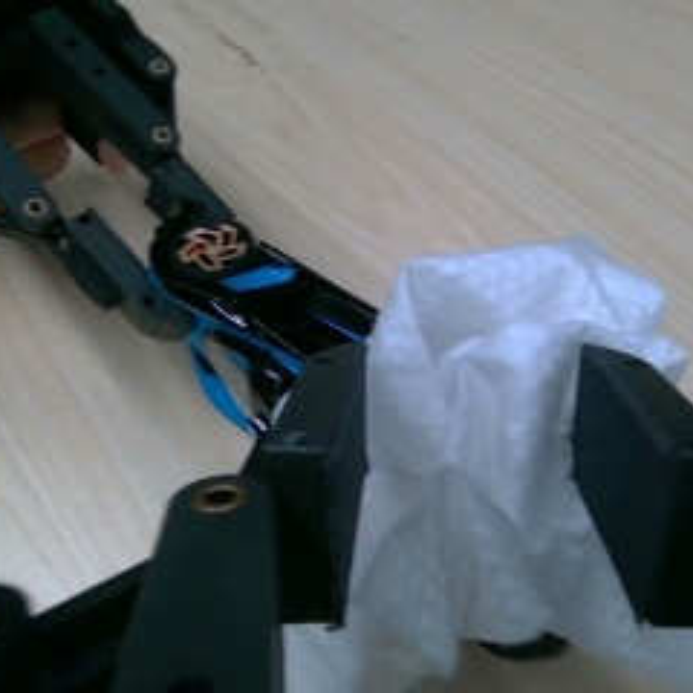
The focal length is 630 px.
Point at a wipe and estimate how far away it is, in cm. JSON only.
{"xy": [480, 567], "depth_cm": 10.0}
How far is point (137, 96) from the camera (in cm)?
18.3
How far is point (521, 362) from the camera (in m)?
0.10
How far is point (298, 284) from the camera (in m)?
0.15
